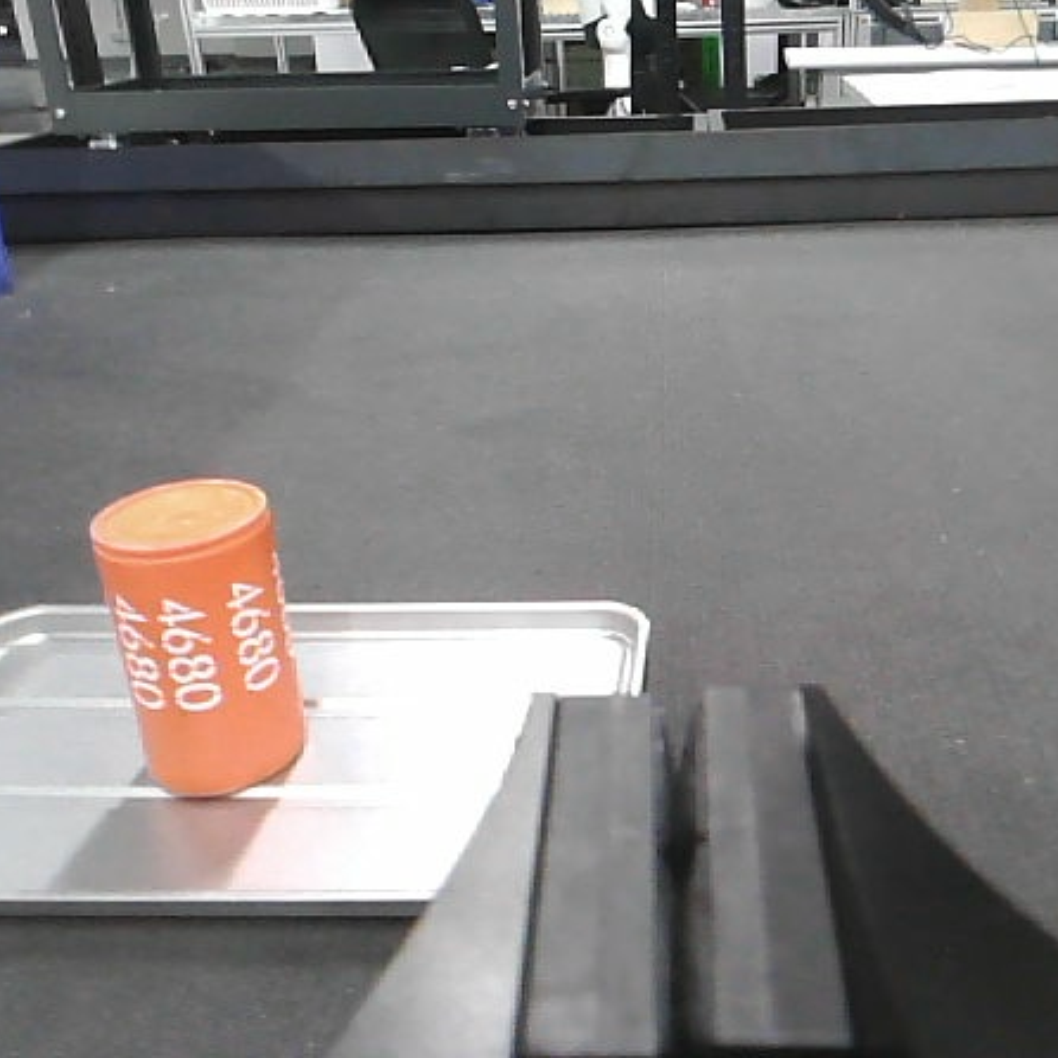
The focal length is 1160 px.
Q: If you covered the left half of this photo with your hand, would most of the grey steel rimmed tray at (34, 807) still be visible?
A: No
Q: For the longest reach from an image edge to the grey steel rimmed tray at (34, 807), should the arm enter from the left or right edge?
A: Right
